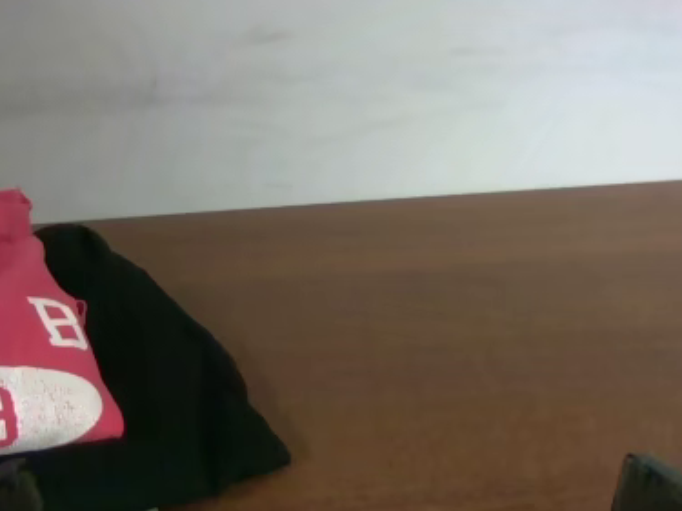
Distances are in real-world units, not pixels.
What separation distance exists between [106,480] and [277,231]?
34.2 cm

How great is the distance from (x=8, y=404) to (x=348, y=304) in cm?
26.0

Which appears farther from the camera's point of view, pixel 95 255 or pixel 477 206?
pixel 477 206

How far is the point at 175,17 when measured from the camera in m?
0.541

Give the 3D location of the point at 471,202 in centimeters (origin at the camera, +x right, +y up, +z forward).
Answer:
(13.3, 5.3, 60.7)

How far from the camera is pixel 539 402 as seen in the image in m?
0.349

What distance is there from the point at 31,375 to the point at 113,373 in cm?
5.8

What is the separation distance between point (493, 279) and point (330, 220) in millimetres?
181

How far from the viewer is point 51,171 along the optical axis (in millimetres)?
603

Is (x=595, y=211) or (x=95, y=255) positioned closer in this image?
(x=95, y=255)

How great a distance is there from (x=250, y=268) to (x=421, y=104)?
0.769ft

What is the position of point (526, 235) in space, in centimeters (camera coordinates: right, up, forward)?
(16.8, 1.8, 53.9)

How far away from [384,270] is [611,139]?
11.55 inches

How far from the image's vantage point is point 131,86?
0.567m

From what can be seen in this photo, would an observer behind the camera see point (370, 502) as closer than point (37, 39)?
Yes

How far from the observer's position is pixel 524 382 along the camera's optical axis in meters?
0.366

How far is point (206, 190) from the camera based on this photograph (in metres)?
0.618

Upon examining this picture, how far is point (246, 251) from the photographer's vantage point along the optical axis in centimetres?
54.0

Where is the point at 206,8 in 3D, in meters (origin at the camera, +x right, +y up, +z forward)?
(-0.122, 0.223, 0.539)

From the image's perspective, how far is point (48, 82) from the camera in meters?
0.563

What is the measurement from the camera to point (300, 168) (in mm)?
611

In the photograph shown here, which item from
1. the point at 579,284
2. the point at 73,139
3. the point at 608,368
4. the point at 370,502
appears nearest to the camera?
the point at 370,502

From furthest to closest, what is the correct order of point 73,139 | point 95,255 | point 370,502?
point 73,139 > point 95,255 > point 370,502
